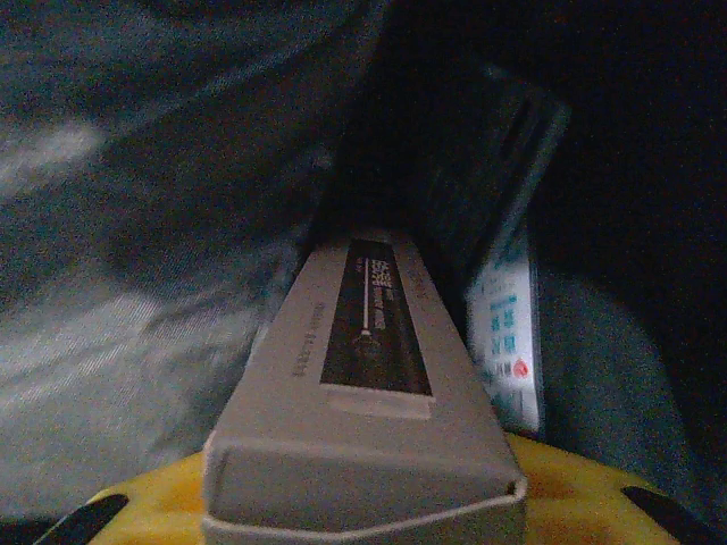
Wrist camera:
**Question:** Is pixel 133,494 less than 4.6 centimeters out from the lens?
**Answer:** no

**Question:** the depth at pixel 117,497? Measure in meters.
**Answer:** About 0.063 meters from the camera.

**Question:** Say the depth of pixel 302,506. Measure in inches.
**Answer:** 2.0 inches or so.

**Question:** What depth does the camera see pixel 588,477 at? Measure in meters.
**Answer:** Looks like 0.066 meters.

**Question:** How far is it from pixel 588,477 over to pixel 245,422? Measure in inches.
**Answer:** Around 2.0 inches, point to point.

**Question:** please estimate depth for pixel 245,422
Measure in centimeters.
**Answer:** Estimated at 5.3 centimeters.

